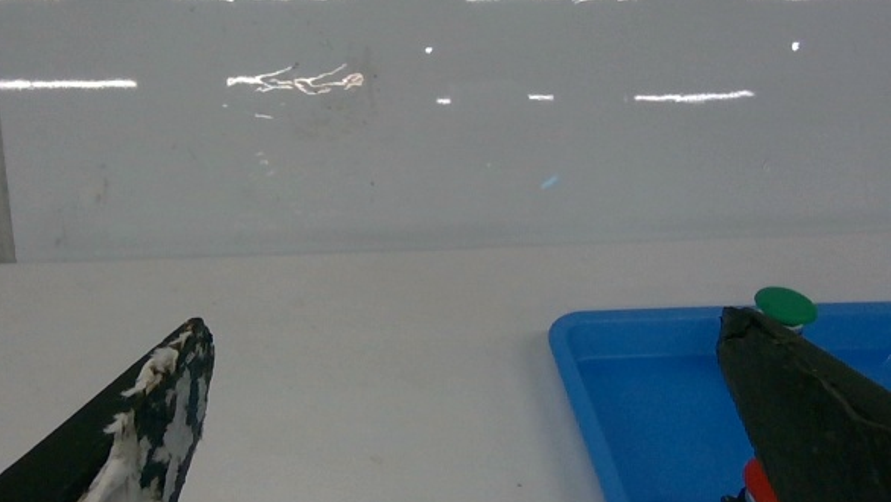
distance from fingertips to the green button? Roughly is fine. approximately 16 inches
